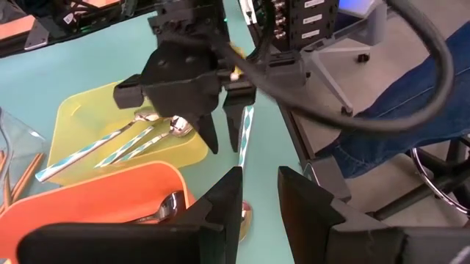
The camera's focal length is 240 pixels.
Input: Q: how far are the fingertips from the slim shiny utensil @ (144, 114)?
Output: 25.7cm
